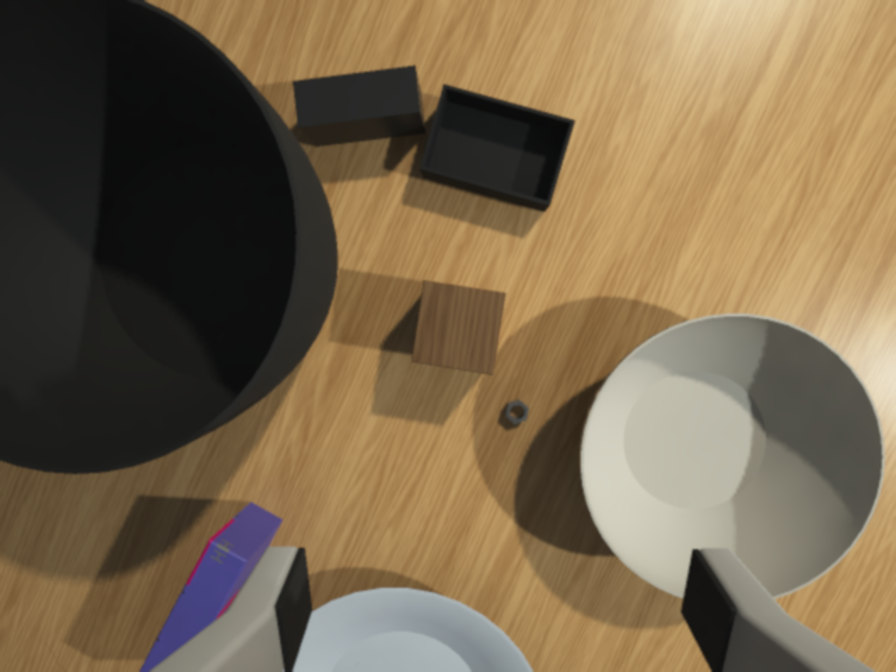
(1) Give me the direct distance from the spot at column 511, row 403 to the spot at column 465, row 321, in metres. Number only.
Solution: 0.07
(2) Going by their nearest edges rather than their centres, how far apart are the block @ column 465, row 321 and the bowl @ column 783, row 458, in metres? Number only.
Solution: 0.05
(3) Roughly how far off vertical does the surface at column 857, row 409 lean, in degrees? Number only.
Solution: 18
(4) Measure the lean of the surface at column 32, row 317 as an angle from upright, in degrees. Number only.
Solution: 12
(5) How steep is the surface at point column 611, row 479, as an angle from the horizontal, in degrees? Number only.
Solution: 39
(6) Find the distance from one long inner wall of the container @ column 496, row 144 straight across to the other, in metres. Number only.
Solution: 0.04
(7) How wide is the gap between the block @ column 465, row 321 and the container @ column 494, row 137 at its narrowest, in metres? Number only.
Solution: 0.05
